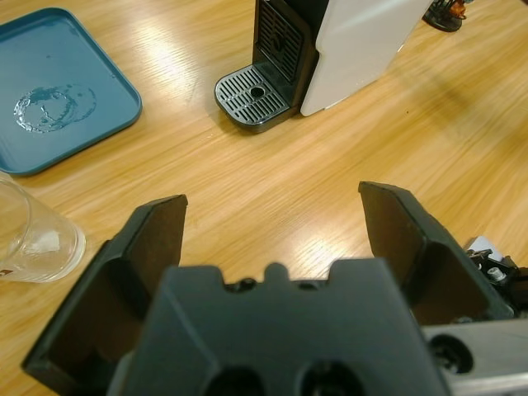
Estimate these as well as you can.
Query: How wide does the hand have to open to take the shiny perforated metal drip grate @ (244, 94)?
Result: 8.1 centimeters.
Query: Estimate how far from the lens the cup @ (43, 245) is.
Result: 18.7 centimeters.
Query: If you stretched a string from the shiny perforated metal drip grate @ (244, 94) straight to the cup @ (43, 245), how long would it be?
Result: 26.0 centimeters.
